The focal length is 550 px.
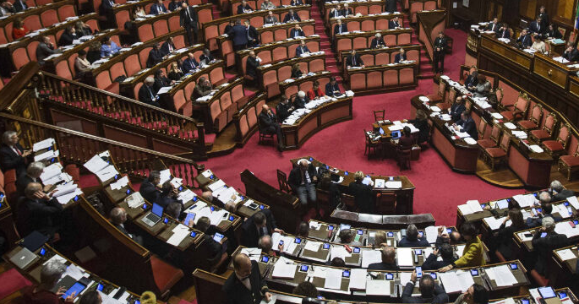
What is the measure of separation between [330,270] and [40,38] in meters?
7.09

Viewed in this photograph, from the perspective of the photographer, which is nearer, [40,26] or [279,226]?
[279,226]

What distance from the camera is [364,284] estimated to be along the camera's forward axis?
237 inches

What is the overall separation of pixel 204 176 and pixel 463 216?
383cm

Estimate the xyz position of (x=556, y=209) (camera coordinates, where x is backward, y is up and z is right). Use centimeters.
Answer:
(-725, -81, 374)

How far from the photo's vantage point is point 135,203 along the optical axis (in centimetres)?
749

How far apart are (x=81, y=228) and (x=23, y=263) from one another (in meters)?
1.02

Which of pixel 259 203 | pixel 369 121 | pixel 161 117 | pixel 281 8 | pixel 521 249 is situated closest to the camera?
pixel 521 249

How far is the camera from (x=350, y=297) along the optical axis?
6.00 m

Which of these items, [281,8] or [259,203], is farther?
[281,8]

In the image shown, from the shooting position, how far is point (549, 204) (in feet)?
23.5

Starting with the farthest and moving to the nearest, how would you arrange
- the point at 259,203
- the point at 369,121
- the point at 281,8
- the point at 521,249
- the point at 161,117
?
the point at 281,8 → the point at 369,121 → the point at 161,117 → the point at 259,203 → the point at 521,249

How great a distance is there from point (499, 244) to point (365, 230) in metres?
1.81

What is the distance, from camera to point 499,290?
5.75 metres

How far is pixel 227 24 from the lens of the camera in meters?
13.8

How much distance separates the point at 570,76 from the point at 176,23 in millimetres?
8854

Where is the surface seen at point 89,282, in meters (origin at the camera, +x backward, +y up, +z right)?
(-5.89, -1.30, -1.97)

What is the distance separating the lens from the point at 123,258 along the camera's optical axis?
6551mm

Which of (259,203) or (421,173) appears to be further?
(421,173)

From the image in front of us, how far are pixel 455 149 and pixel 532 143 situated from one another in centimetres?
143

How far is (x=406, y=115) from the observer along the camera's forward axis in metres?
12.6

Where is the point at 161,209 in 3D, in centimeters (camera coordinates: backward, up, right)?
(-740, -73, -161)

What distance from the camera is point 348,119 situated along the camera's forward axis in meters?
12.6
